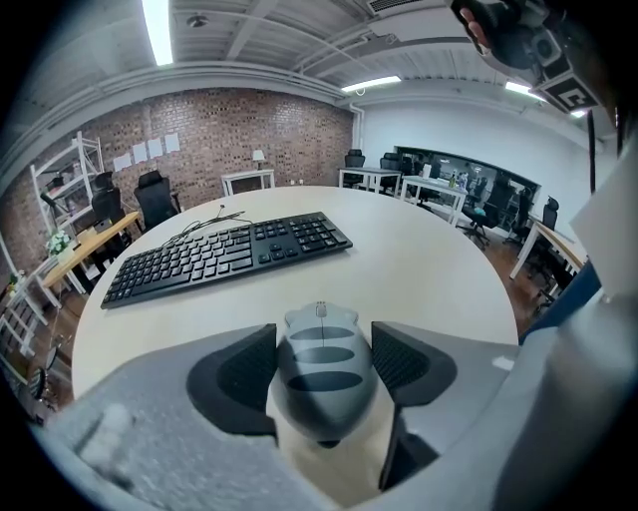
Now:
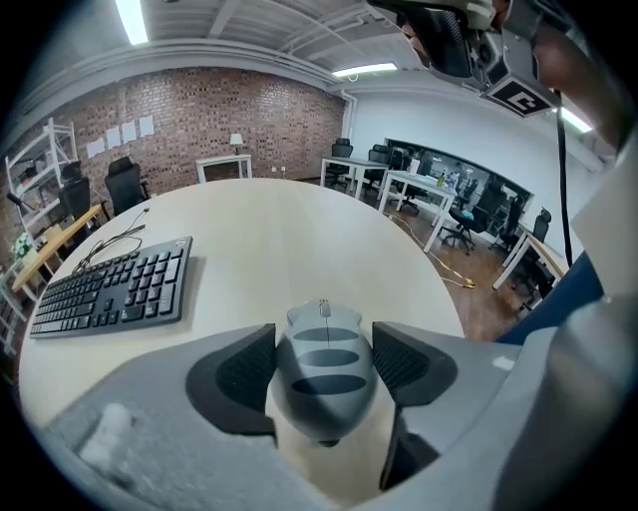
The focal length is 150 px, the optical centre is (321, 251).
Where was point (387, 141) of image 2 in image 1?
[396, 148]
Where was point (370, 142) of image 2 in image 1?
[380, 151]
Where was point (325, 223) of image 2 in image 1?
[388, 211]
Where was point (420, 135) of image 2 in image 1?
[427, 140]
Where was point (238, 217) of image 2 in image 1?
[327, 208]
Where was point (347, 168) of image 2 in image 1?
[361, 177]
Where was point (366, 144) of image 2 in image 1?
[376, 153]
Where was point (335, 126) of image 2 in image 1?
[345, 138]
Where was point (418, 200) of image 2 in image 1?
[431, 202]
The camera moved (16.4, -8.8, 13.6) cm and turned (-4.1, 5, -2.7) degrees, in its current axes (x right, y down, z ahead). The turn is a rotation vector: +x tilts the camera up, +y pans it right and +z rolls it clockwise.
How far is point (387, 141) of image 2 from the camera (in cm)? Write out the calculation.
Match in image 1: (396, 148)
Lens distortion: too large to triangulate
Estimated depth ≈ 306.7 cm
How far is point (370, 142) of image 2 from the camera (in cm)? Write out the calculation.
Match in image 1: (380, 151)
Lens distortion: too large to triangulate
Estimated depth ≈ 333.1 cm
